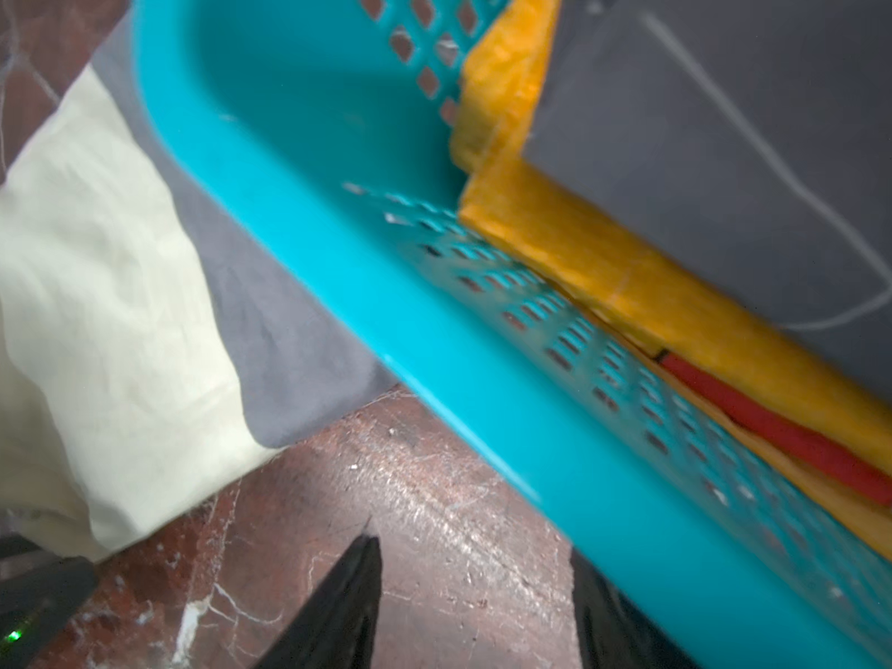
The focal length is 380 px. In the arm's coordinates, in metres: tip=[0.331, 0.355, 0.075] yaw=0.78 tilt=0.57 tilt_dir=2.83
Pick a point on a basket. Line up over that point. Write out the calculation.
Basket: pixel (484, 328)
Going straight down, the gripper lands at: (521, 471)
Error right in the picture ≈ 0.012 m, after correcting for the viewing angle (in raw pixels, the point is left of the landing spot)
Error up in the picture ≈ 0.050 m
Picture right, in the arm's axes = (cos(yaw), sin(yaw)) = (cos(0.78), sin(0.78)) = (0.711, 0.703)
Picture up, in the arm's axes = (-sin(yaw), cos(yaw)) = (-0.703, 0.711)
Move = error right × picture right + error up × picture up = 0.012 × (0.711, 0.703) + 0.050 × (-0.703, 0.711) = (-0.027, 0.044) m
Target = tip + move = (0.331, 0.355) + (-0.027, 0.044) = (0.304, 0.399) m
Length of the move = √((-0.027)² + 0.044²) = 0.052 m
Lined up to begin with (within 0.02 m)? 0.052 ≥ 0.02, so no
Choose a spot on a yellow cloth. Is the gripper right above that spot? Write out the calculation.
Yellow cloth: pixel (625, 282)
Going straight down, the gripper lands at: (521, 471)
Error right in the picture ≈ 0.036 m
Error up in the picture ≈ 0.064 m
Picture right, in the arm's axes = (cos(yaw), sin(yaw)) = (cos(0.78), sin(0.78)) = (0.711, 0.703)
Picture up, in the arm's axes = (-sin(yaw), cos(yaw)) = (-0.703, 0.711)
Move = error right × picture right + error up × picture up = 0.036 × (0.711, 0.703) + 0.064 × (-0.703, 0.711) = (-0.019, 0.071) m
Target = tip + move = (0.331, 0.355) + (-0.019, 0.071) = (0.312, 0.426) m
Length of the move = √((-0.019)² + 0.071²) = 0.073 m
Lined up (within 0.02 m)? 0.073 ≥ 0.02, so no
